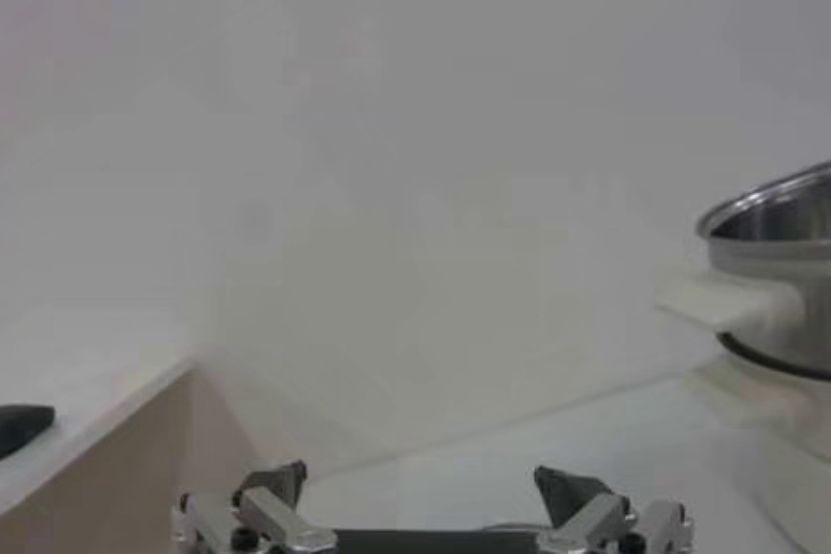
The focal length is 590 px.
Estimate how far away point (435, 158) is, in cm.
62.5
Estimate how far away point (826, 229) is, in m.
0.421
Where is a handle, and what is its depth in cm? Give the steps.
Position in the image: (724, 302)
Edges: (660, 292), (803, 316)
Size in pixels = √((803 - 660)² + (316 - 292)²) = 145 px
Physical size ≈ 8.5 cm
Depth = focal length · physical size / size in pixels = 590 · 8.5 / 145 = 34.6 cm
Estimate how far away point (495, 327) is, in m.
0.676
